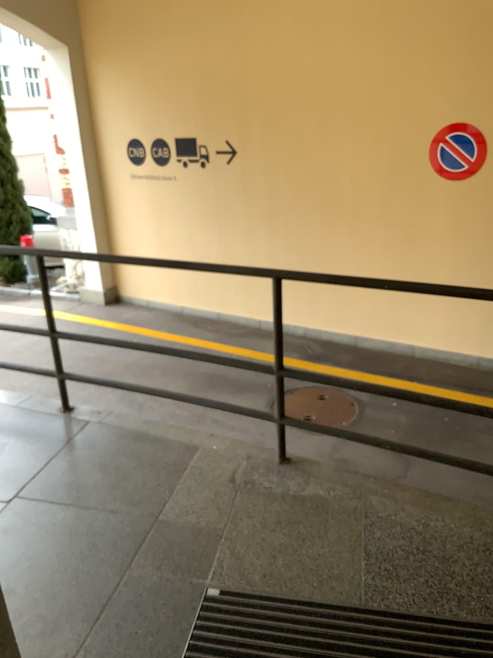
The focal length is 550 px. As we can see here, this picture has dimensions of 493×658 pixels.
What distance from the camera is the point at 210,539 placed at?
2135mm

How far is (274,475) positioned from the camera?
2.50m

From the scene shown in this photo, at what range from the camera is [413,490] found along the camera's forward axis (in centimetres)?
237

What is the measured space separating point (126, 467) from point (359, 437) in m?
1.12

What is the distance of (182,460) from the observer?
265 cm

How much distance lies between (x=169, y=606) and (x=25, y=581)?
1.79ft

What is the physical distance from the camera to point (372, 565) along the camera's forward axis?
1.98 meters

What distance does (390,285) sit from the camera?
7.32 feet

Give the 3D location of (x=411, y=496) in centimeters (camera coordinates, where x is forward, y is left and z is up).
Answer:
(232, -70, -73)

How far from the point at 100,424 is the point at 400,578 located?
176 cm

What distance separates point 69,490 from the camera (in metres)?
2.45

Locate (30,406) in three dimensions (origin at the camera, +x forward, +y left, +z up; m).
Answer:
(3.24, 1.26, -0.49)

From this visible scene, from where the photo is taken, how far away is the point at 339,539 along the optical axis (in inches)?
83.0

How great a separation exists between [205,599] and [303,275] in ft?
4.05

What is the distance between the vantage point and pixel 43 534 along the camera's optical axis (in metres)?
2.19

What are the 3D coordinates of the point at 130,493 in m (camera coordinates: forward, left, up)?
(2.42, 0.50, -0.75)

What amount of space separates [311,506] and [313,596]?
1.52 feet
